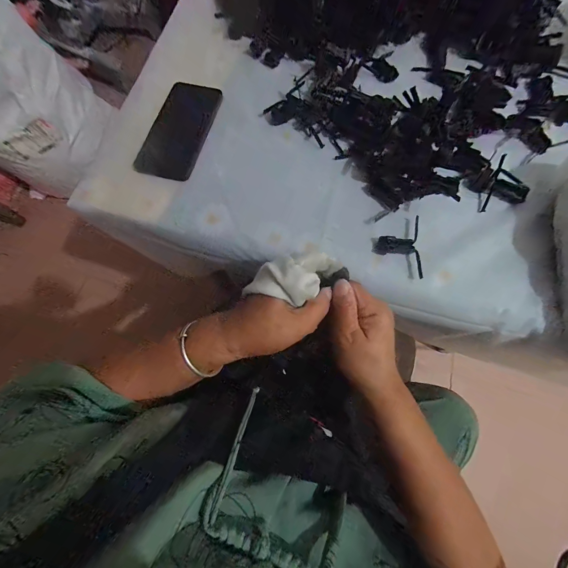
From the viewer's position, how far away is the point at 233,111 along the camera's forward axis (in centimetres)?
42.3

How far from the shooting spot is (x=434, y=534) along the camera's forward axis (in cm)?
22.8

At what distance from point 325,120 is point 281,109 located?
0.222ft

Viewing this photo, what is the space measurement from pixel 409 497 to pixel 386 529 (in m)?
0.04

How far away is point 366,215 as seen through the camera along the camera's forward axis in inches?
14.85

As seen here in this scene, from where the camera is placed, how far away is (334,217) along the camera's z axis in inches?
14.79

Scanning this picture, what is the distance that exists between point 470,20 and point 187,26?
1.510ft

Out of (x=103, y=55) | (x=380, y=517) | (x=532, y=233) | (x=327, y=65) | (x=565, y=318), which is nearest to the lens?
(x=380, y=517)

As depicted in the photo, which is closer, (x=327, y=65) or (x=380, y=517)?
(x=380, y=517)

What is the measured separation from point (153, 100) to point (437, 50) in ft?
1.52

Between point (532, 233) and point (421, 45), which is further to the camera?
point (421, 45)

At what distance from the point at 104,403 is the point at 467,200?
1.584 ft

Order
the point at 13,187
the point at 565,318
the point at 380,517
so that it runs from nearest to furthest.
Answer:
the point at 380,517, the point at 565,318, the point at 13,187

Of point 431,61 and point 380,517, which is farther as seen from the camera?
point 431,61

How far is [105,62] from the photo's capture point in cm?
116.2

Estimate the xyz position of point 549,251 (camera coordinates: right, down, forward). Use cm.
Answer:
(32.6, -3.9, 34.5)

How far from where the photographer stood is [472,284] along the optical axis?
346mm

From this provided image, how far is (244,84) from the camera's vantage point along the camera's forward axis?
1.439ft

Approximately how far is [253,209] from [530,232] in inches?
14.18

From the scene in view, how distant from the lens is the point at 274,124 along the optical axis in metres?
0.42

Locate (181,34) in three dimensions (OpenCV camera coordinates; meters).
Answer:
(-0.165, -0.399, 0.448)

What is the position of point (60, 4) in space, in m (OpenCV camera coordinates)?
(-0.747, -0.937, 0.939)

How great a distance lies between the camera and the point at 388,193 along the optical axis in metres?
0.38
